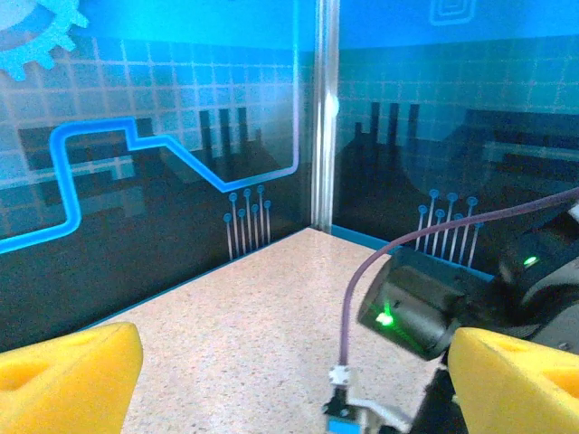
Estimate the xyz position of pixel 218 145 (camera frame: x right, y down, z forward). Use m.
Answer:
(-0.131, -0.132, 0.652)

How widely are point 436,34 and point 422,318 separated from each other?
571 millimetres

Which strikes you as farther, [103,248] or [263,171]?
[263,171]

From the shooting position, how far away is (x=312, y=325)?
0.526m

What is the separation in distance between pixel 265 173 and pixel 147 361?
1.414 ft

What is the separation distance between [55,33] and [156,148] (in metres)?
0.194

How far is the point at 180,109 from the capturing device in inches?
22.87

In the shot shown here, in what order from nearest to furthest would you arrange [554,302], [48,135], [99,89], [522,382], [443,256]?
[522,382] → [554,302] → [48,135] → [99,89] → [443,256]

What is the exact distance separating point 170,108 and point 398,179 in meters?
0.472

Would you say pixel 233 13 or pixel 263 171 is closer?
pixel 233 13

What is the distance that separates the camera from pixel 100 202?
0.523 m

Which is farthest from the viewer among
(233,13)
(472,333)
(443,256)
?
(443,256)

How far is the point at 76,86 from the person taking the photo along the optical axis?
464mm

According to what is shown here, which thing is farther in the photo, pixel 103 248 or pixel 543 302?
pixel 103 248

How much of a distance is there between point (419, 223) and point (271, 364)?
0.452m

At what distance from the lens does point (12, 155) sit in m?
0.432

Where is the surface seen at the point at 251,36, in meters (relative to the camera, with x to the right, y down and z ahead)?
(-0.071, -0.331, 0.645)

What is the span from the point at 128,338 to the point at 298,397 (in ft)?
1.203

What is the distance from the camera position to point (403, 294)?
9.92 inches

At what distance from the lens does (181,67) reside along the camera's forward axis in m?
0.564

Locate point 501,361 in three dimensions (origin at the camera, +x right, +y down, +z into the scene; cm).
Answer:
(4.7, 3.2, 7.7)

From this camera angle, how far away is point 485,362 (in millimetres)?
83

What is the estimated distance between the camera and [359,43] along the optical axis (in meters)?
0.725
